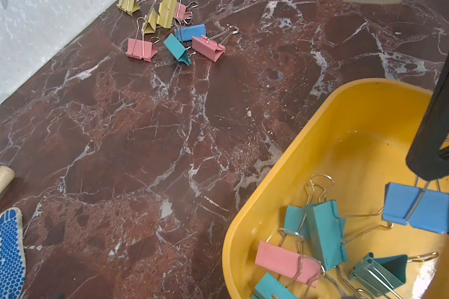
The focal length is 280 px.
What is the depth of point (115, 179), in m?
0.35
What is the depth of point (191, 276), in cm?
26.7
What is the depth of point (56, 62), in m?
0.51
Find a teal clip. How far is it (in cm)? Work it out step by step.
Location: (174, 45)
Opposite edges: (165, 39), (191, 61)
Apparent size = √((191 − 165)² + (61 − 39)²) = 34 px
Actual size ≈ 5.4 cm
Depth = focal length × actual size / apparent size = 280 × 5.4 / 34 = 44.5 cm
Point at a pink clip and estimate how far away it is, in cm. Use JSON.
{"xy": [276, 258], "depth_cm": 23.5}
